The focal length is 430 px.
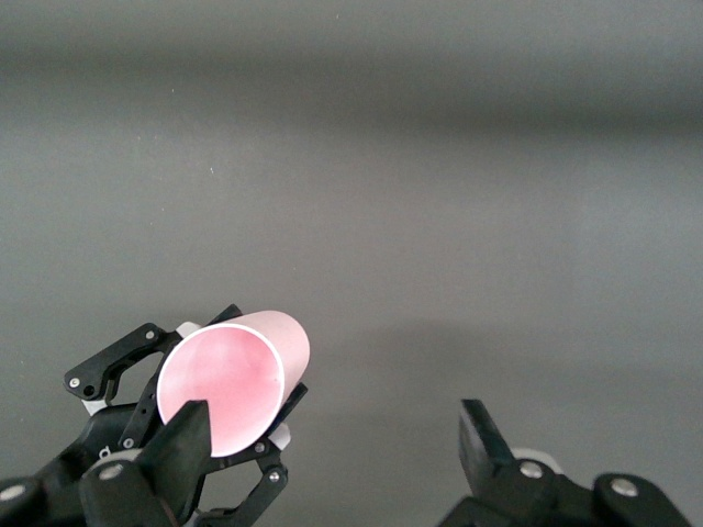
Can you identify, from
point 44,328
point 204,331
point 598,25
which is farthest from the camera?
point 44,328

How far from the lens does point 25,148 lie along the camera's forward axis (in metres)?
0.556

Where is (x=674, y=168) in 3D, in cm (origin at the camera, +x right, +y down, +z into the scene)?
(36.8, -11.1, 48.3)

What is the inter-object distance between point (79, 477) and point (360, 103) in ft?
1.460

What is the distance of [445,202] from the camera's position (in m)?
0.511

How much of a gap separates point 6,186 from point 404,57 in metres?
0.547

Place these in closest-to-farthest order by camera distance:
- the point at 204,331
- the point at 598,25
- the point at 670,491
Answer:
the point at 204,331, the point at 598,25, the point at 670,491

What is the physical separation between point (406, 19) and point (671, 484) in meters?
0.649

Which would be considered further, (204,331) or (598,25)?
(598,25)

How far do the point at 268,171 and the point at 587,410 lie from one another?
49.2 cm

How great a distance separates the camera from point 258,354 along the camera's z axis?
0.977ft

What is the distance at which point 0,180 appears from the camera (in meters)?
0.564

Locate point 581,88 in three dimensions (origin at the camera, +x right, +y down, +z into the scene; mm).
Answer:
(261, -203, 483)

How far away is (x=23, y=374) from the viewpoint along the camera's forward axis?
589 mm

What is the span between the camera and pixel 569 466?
1.736 ft

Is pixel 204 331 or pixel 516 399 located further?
pixel 516 399

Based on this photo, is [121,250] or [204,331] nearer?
[204,331]

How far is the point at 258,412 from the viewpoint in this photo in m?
0.258

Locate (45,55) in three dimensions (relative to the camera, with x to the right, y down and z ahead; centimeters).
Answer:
(-39.6, -26.9, 54.0)

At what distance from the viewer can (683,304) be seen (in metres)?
0.497

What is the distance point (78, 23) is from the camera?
531mm

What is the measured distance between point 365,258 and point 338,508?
0.337m

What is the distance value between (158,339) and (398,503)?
0.429 metres
